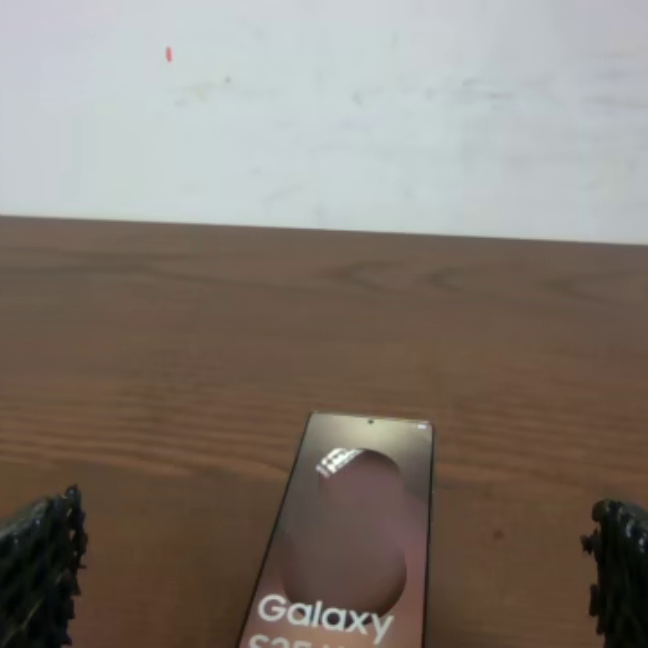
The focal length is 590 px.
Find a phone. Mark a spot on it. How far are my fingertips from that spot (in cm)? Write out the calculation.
Where the fingertips would meet: at (346, 531), depth: about 9.5 cm
Phone: at (341, 585), depth: about 26.0 cm
Forward = object depth - fingertip depth = 26.0 - 9.5 = 16.5 cm
Right of the fingertips: about -0.4 cm
Down from the fingertips: about 8.3 cm
Distance = sqrt(forward^2 + right^2 + down^2) = sqrt(16.5^2 + (-0.4)^2 + 8.3^2) = 18.5 cm
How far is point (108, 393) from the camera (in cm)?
38.2
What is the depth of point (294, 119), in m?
0.56
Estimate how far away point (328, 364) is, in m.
0.42
